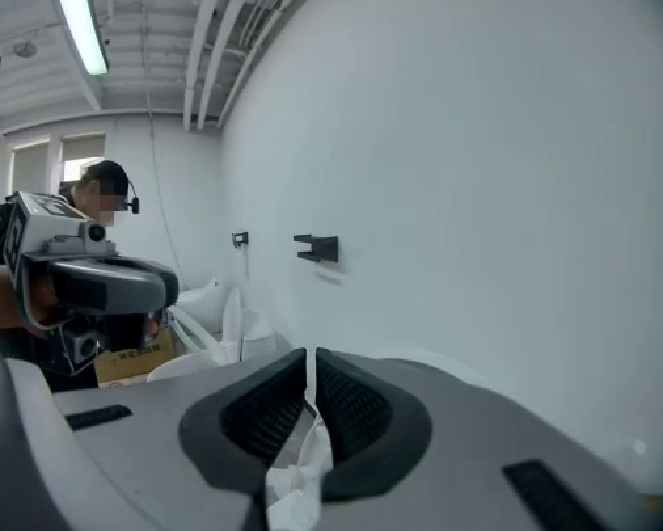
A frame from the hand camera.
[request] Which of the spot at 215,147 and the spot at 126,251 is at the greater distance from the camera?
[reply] the spot at 215,147
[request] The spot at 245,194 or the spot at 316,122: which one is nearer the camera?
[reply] the spot at 316,122
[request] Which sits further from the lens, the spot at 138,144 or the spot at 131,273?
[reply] the spot at 138,144
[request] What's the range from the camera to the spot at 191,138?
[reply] 1.88 m
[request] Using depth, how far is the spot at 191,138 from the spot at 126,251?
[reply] 1.65 m
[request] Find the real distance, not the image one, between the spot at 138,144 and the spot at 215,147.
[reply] 1.02 m
